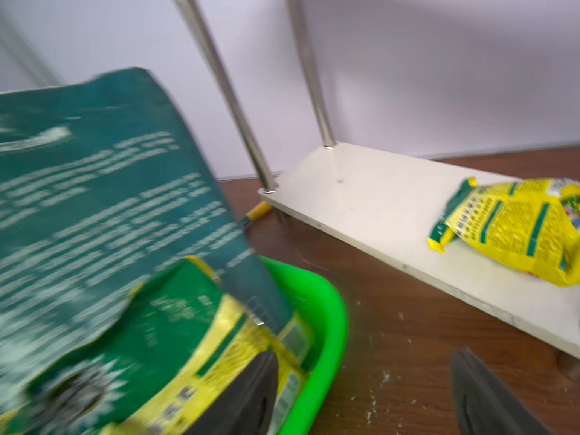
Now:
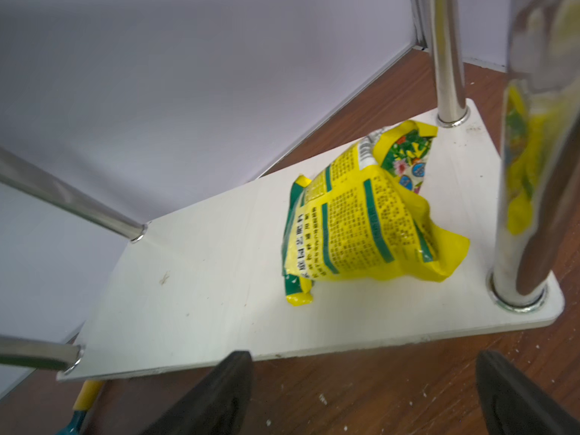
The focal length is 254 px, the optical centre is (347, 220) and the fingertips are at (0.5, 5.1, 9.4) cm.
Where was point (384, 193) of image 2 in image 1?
[555, 216]
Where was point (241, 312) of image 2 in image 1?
[389, 230]
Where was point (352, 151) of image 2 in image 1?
[544, 181]
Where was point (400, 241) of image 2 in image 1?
[549, 247]
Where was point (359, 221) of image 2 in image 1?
[525, 221]
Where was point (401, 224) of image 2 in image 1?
[556, 238]
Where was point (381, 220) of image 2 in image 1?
[543, 229]
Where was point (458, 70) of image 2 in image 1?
out of view
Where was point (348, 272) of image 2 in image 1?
[491, 247]
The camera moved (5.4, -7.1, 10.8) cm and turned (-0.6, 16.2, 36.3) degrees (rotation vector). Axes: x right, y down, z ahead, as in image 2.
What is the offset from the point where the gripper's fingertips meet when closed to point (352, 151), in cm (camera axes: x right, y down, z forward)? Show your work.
Same point in image 1: (544, 181)
Lens distortion: small
Without the rotation = (544, 181) rotated by (0.6, -16.2, -36.3) degrees = (401, 109)
Parallax in x = 401 - 352 = 49 px
Pixels from centre = 401 - 347 = 54 px
Depth = (focal length · move right - pixels from centre · move ahead) / parallax = (254 · 5.4 - 54 · 10.8) / 49 = (1371.6 - 583.2) / 49 = 788.4 / 49 = 16.1 cm
Right of the camera ≈ 0.3 cm
Down from the camera ≈ -4.1 cm
Offset = (right, down, depth) - fingertips = (0.3, -4.1, 16.1) - (0.5, 5.1, 9.4) = (-0.2, -9.2, 6.7) cm
Between the fingers? no
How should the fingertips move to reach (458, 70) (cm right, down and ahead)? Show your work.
Same point in image 1: out of view, so can't triangulate
Depth by eye ≈ 20.6 cm
Right of the camera ≈ 9.0 cm
Down from the camera ≈ -11.4 cm
Offset = (right, down, depth) - fingertips = (9.0, -11.4, 20.6) - (0.5, 5.1, 9.4) = (8.5, -16.5, 11.2) cm
Between the fingers? no
